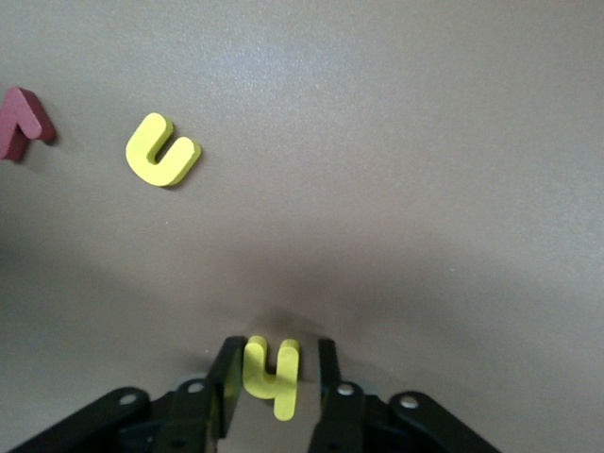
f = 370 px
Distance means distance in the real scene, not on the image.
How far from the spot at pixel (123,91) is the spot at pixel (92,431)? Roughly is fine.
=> Going straight from the spot at pixel (92,431) to the spot at pixel (123,91) covers 12 cm.
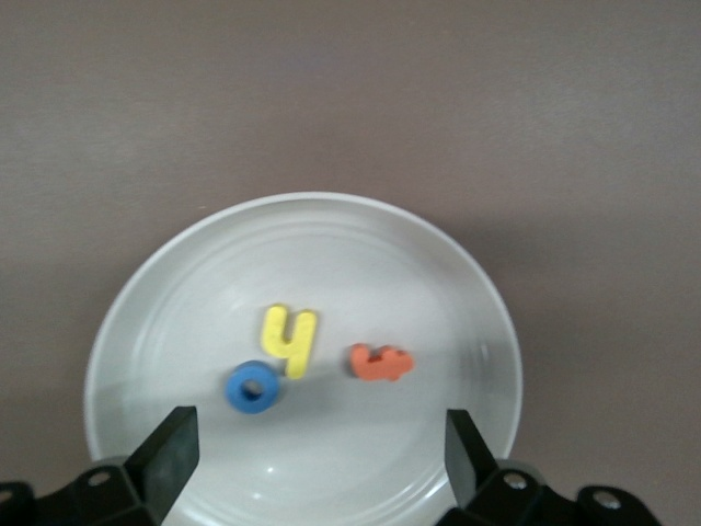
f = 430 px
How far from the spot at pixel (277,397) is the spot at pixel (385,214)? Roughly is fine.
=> Going straight from the spot at pixel (385,214) to the spot at pixel (277,397) covers 11 cm.
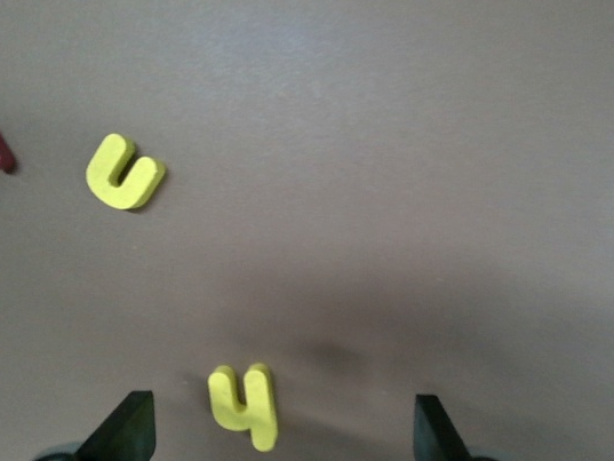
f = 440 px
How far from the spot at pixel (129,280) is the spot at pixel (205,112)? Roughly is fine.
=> Going straight from the spot at pixel (205,112) to the spot at pixel (129,280) covers 7 cm.
